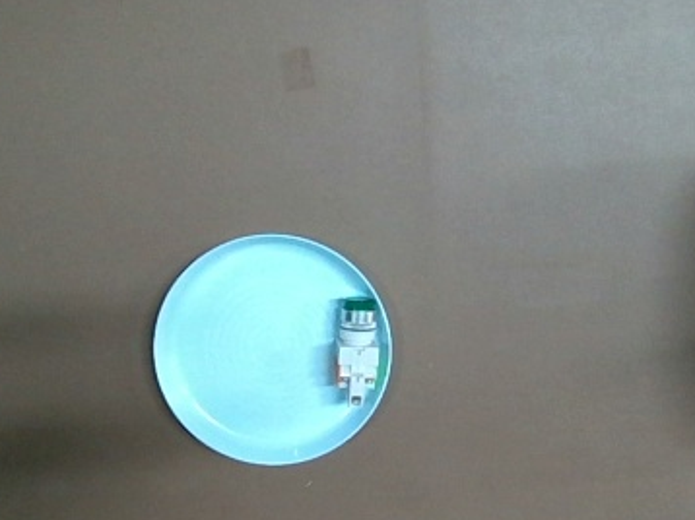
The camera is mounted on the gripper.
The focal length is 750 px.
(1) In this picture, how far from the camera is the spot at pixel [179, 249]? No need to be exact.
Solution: Roughly 58 cm
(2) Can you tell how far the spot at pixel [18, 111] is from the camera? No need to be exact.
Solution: Roughly 56 cm
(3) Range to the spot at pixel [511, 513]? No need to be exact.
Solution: Roughly 62 cm
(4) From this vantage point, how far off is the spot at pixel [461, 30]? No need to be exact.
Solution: Roughly 57 cm
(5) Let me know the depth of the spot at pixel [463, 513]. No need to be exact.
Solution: Roughly 62 cm
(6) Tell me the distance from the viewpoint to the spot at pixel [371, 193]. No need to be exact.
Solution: Roughly 59 cm
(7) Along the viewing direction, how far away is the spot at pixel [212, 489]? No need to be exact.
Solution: Roughly 61 cm
